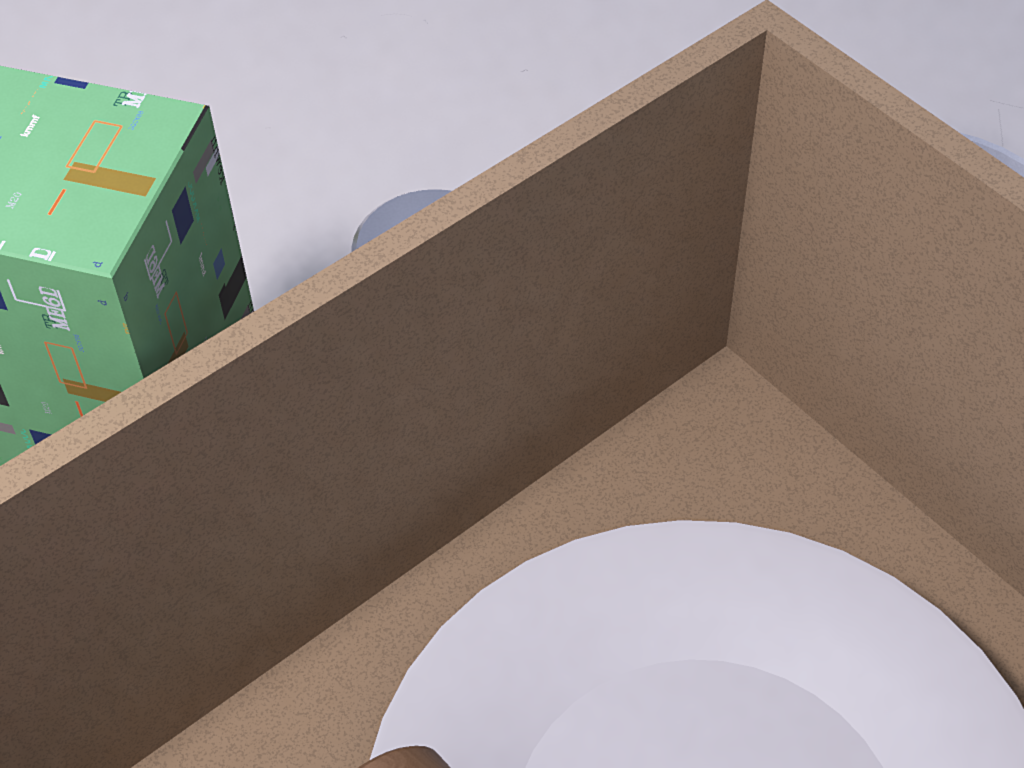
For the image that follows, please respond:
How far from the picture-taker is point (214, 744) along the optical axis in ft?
1.94

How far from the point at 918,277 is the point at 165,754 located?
30.5cm

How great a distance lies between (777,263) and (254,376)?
0.741 feet

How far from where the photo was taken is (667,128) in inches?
22.01

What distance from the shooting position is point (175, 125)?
0.49 metres

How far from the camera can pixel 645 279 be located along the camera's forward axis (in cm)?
61.3

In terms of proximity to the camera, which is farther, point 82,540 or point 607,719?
point 607,719

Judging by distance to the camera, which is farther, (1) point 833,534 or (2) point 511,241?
(1) point 833,534

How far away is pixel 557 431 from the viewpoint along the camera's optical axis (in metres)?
0.64

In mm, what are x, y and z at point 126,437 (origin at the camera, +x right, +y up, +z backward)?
(-107, -15, -471)

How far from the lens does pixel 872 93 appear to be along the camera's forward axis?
54.3 centimetres

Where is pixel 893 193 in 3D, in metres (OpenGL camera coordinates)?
(0.124, 0.062, -0.555)

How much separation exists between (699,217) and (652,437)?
0.10m

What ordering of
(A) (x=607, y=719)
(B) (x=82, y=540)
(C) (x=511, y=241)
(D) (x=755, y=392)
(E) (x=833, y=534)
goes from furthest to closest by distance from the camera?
(D) (x=755, y=392), (E) (x=833, y=534), (A) (x=607, y=719), (C) (x=511, y=241), (B) (x=82, y=540)

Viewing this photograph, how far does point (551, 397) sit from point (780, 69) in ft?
0.47

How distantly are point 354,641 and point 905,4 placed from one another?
0.43 m

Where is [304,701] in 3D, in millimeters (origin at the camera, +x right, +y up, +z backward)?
(-73, -112, -601)

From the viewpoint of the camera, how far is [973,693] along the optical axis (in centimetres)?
57.9

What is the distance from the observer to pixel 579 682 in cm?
59.7

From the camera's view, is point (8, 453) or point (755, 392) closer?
point (8, 453)

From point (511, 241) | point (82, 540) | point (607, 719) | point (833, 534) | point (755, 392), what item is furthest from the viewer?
point (755, 392)

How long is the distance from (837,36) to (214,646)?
0.43m

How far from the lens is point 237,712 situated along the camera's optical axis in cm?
59.9
